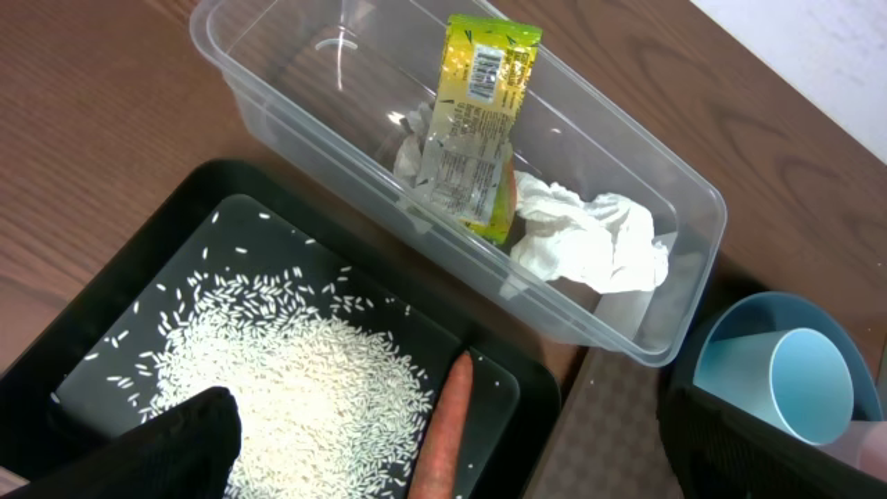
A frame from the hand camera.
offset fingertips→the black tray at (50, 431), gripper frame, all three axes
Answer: 0.215 metres to the left, 0.123 metres down, 0.103 metres forward
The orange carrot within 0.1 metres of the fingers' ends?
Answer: no
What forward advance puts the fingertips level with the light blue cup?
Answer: 0.163 metres
